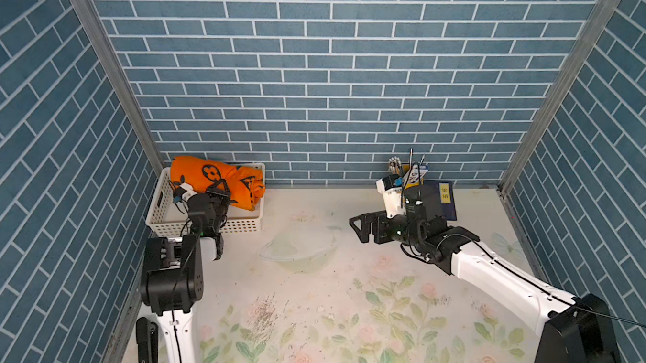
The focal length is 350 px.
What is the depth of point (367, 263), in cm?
104.2
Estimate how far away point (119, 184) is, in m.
0.969
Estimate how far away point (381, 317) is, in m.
0.928
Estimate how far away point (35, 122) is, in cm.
68.0
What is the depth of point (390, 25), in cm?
85.5
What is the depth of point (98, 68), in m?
0.885
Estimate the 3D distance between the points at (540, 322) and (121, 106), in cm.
109.8
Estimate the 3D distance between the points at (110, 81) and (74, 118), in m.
0.193
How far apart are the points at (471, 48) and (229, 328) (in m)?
0.951
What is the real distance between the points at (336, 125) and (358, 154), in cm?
13.7
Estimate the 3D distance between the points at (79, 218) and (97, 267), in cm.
14.1
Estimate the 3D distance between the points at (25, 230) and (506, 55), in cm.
115.1
